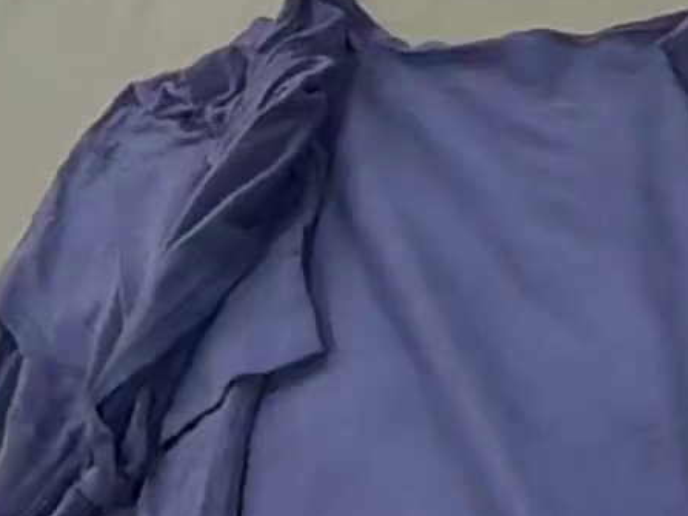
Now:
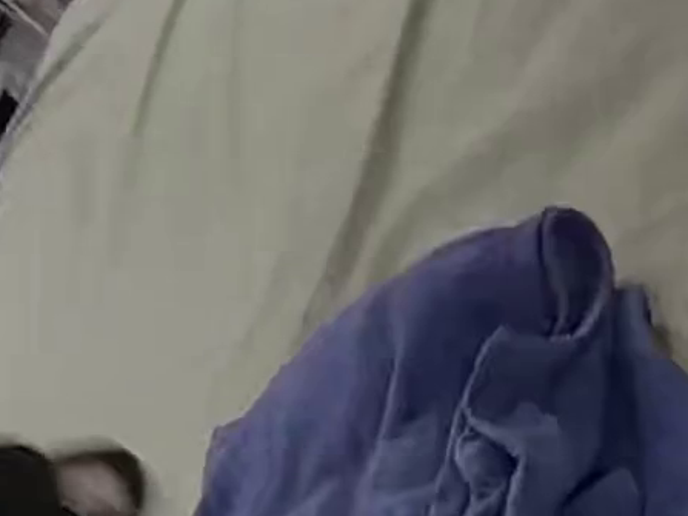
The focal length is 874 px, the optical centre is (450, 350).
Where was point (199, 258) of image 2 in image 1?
[62, 111]
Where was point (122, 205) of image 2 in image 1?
out of view
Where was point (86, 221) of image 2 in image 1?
out of view
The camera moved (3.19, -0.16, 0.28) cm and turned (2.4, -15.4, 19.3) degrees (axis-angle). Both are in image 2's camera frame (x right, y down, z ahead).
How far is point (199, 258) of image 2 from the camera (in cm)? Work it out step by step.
In image 1: (62, 111)
Lens distortion: too large to triangulate
Depth ≈ 59.6 cm
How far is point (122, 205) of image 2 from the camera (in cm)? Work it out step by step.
In image 1: out of view, so can't triangulate
Depth ≈ 76.7 cm
